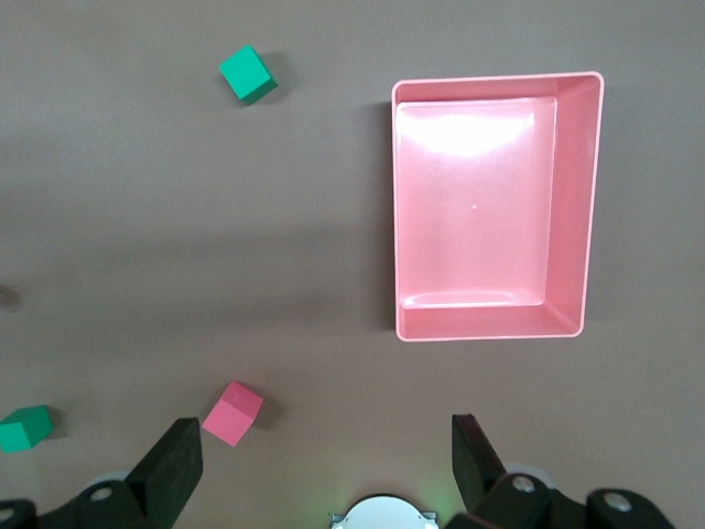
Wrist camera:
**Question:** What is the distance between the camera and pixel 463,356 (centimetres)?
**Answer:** Roughly 67.2 cm from the viewpoint.

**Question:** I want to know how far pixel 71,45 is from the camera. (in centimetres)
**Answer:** Close to 58.0 cm.

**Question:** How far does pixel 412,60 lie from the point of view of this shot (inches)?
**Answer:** The camera is 22.5 in from pixel 412,60.

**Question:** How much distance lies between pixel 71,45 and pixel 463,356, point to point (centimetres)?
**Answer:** Best guess: 72.2 cm.

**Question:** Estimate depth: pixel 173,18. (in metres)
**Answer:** Approximately 0.568 m.

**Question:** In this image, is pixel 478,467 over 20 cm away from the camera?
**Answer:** Nope.

